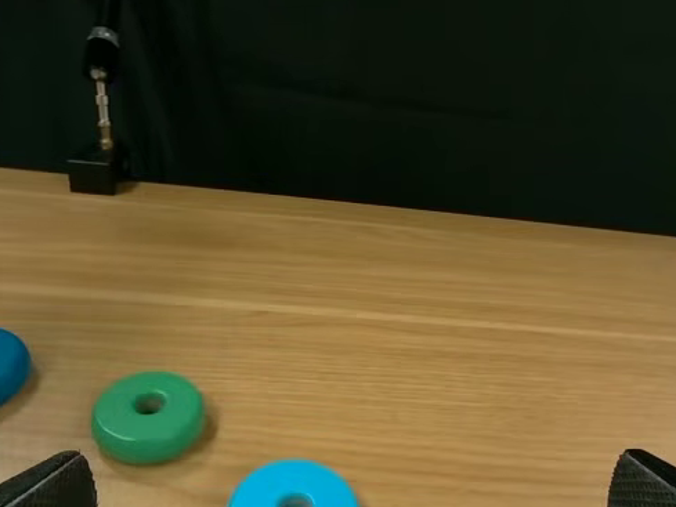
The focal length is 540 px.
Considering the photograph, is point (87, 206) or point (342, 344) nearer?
point (342, 344)

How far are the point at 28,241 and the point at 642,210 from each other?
75.4cm

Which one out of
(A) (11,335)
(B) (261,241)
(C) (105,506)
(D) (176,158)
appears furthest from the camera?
(D) (176,158)

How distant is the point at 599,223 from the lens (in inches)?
29.85

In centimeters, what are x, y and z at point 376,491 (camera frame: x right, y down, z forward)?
(2.0, 12.5, 27.4)

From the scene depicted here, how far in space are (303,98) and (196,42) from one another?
0.461ft

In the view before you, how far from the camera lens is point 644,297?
500 millimetres

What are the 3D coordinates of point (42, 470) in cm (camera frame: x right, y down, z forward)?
(-4.6, 3.4, 8.2)

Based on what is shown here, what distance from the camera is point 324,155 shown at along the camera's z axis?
2.347ft

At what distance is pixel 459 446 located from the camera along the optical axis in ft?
1.007

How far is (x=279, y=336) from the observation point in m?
0.384

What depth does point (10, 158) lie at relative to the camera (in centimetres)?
70.3

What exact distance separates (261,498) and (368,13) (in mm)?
563

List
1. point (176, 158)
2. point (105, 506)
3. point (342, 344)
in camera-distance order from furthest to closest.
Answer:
point (176, 158) > point (342, 344) > point (105, 506)

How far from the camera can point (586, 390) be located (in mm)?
367

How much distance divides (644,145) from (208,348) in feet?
2.093

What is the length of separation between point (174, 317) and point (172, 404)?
0.115 m

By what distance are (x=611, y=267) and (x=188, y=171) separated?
0.529m

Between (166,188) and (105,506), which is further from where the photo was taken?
(166,188)

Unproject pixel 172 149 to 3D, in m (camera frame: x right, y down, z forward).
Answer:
(-0.216, -0.135, 0.713)

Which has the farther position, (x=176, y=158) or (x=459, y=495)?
(x=176, y=158)

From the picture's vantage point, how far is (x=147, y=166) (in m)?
0.723

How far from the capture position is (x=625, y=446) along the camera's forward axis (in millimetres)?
320
